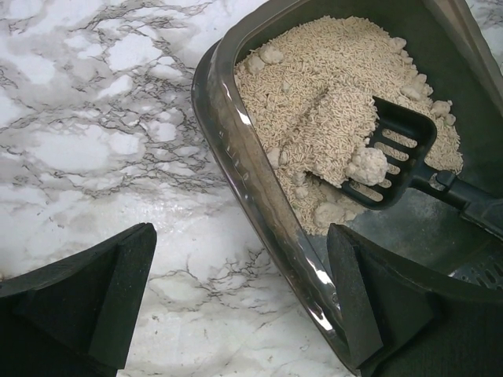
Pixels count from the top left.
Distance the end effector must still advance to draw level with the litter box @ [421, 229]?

Roughly 10.3 cm ahead of the tips.

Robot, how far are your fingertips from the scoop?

It measures 20.8 cm.

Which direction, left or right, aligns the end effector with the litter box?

right

